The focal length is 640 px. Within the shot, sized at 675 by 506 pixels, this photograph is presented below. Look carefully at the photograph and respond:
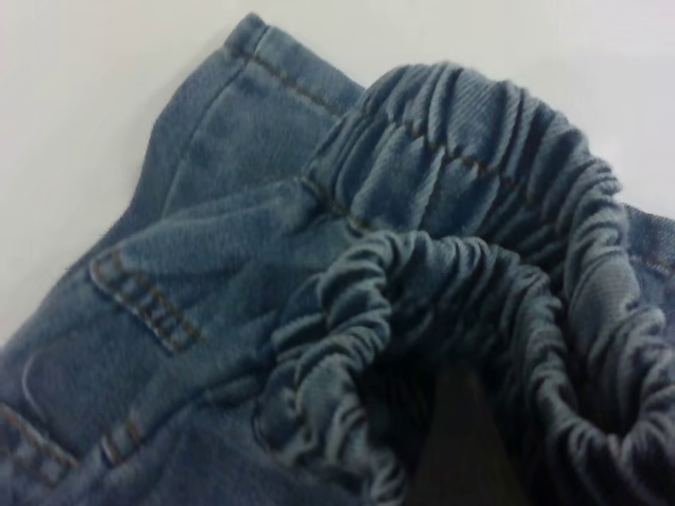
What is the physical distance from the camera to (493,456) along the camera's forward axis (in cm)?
9.0

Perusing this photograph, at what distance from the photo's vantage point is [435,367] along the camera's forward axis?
0.15 m

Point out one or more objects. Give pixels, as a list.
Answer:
- waistband (463,285)
